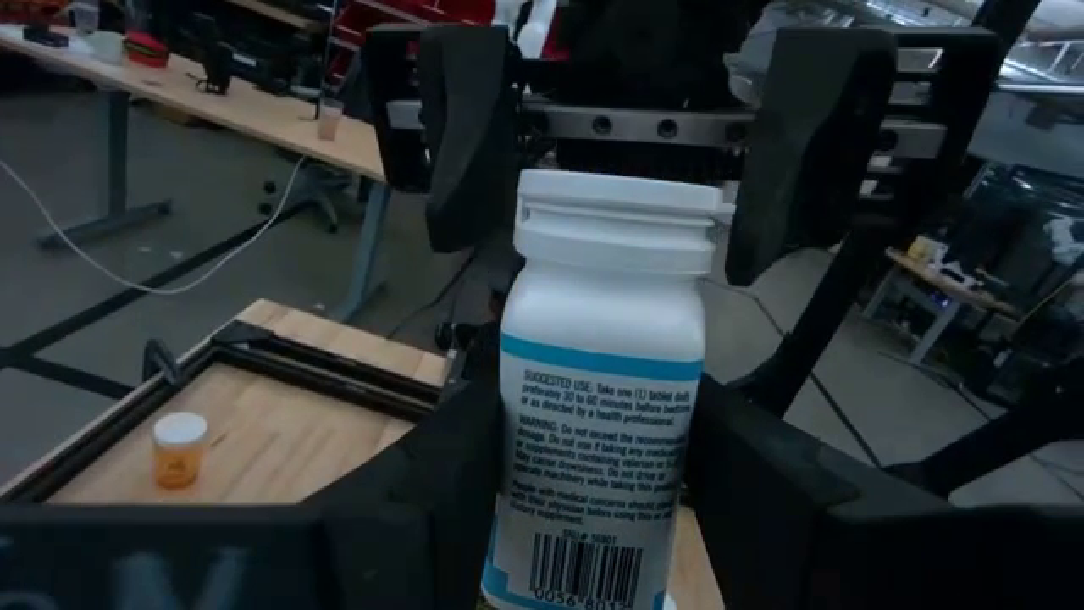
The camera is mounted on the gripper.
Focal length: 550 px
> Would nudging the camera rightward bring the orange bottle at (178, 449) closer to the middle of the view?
no
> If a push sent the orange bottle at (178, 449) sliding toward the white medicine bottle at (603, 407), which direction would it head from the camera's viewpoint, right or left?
right
